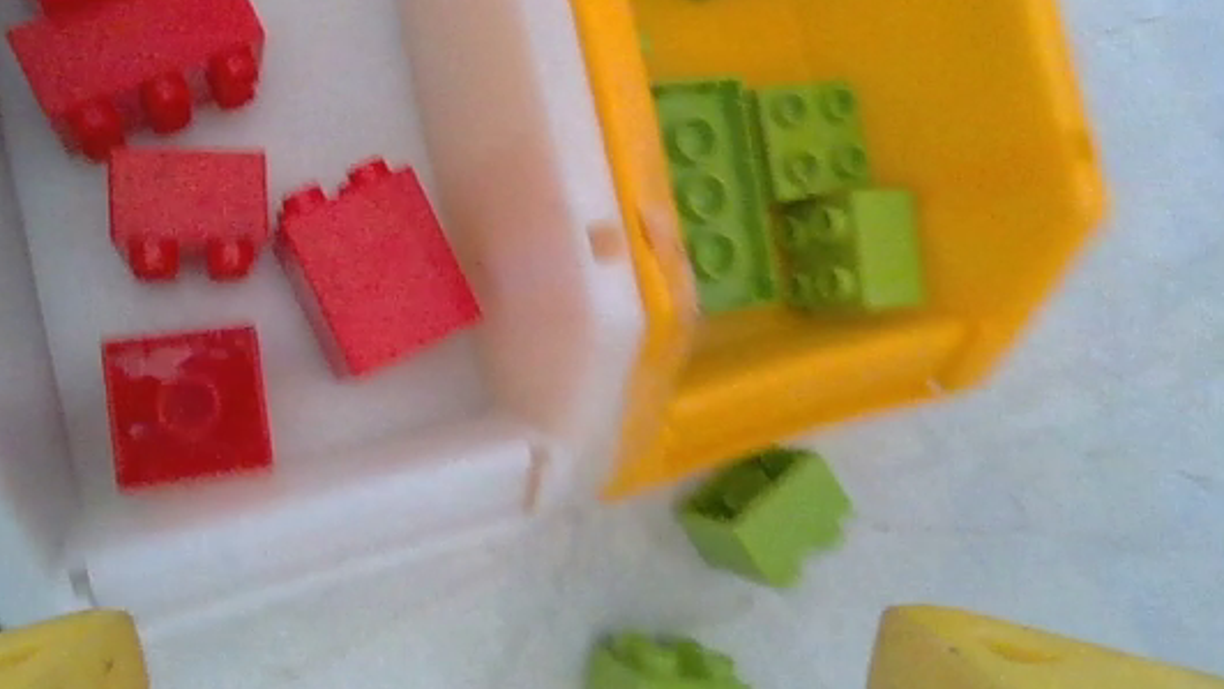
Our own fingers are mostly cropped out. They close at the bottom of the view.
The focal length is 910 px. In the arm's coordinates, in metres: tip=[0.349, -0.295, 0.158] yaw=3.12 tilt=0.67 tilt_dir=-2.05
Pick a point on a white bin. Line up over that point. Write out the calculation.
White bin: pixel (466, 56)
Where the gripper would land: (346, 548)
Offset right in the picture: about 0.023 m
Offset up in the picture: about 0.106 m
Picture right, in the arm's axes = (cos(yaw), sin(yaw)) = (cos(3.12), sin(3.12)) = (-1.000, 0.022)
Picture up, in the arm's axes = (-sin(yaw), cos(yaw)) = (-0.022, -1.000)
Move = offset right * picture right + offset up * picture up = 0.023 * (-1.000, 0.022) + 0.106 * (-0.022, -1.000) = (-0.025, -0.105) m
Target = tip + move = (0.349, -0.295) + (-0.025, -0.105) = (0.324, -0.400) m
Length of the move = sqrt((-0.025)^2 + (-0.105)^2) = 0.108 m
Lined up already (within 0.02 m)? 0.108 >= 0.02, so no
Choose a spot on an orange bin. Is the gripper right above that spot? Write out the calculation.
Orange bin: pixel (939, 35)
Where the gripper would land: (346, 548)
Offset right in the picture: about 0.144 m
Offset up in the picture: about 0.122 m
Picture right, in the arm's axes = (cos(yaw), sin(yaw)) = (cos(3.12), sin(3.12)) = (-1.000, 0.022)
Picture up, in the arm's axes = (-sin(yaw), cos(yaw)) = (-0.022, -1.000)
Move = offset right * picture right + offset up * picture up = 0.144 * (-1.000, 0.022) + 0.122 * (-0.022, -1.000) = (-0.147, -0.119) m
Target = tip + move = (0.349, -0.295) + (-0.147, -0.119) = (0.202, -0.414) m
Length of the move = sqrt((-0.147)^2 + (-0.119)^2) = 0.189 m
Lined up (within 0.02 m)? 0.189 >= 0.02, so no
